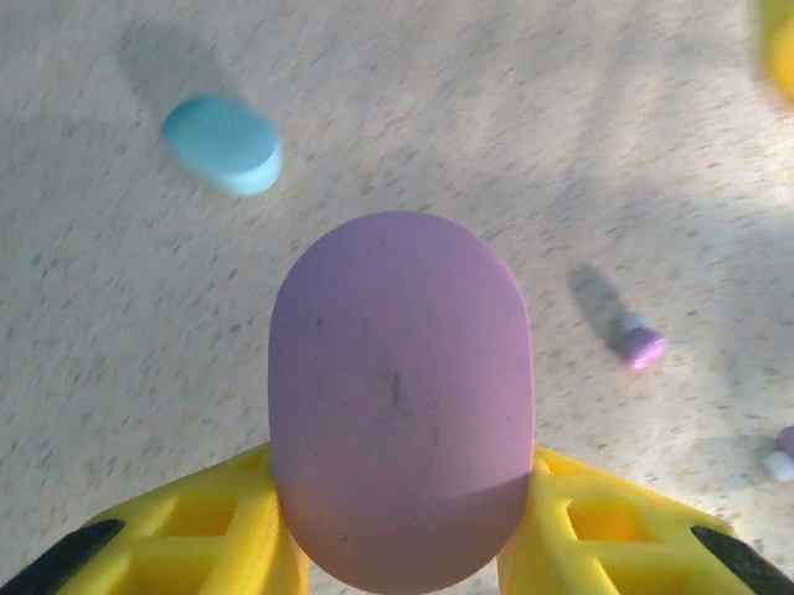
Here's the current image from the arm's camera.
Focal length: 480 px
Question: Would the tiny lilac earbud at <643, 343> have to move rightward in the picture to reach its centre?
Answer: no

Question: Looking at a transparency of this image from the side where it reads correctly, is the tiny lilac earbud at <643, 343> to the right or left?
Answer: right

